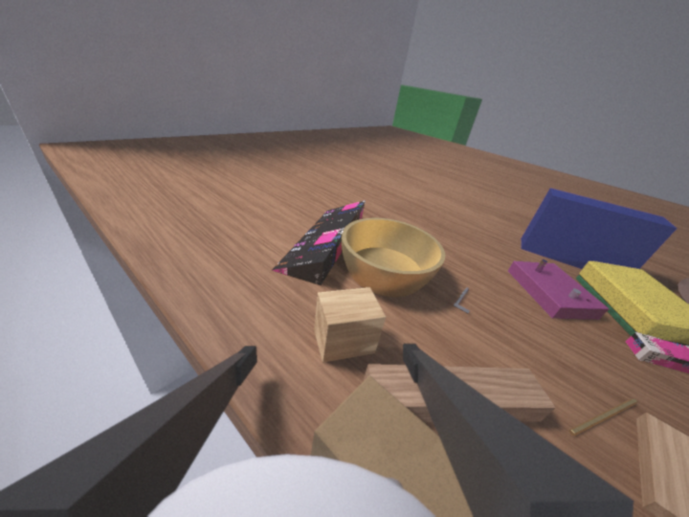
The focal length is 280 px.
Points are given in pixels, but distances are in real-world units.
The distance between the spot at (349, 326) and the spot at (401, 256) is 14.8 cm.
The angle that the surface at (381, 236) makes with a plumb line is 18°.
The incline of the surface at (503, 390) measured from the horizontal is 0°.
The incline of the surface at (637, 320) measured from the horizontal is 90°.
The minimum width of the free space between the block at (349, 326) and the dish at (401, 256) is 2.8 cm.
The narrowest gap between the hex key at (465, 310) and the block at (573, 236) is 15.0 cm.
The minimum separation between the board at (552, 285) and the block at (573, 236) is 4.3 cm.
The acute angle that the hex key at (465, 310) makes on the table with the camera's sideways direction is 52°.
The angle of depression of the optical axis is 34°.
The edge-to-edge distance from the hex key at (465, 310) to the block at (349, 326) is 9.2 cm.
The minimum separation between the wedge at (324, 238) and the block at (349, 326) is 4.8 cm.
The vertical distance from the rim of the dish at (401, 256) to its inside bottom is 3.0 cm.
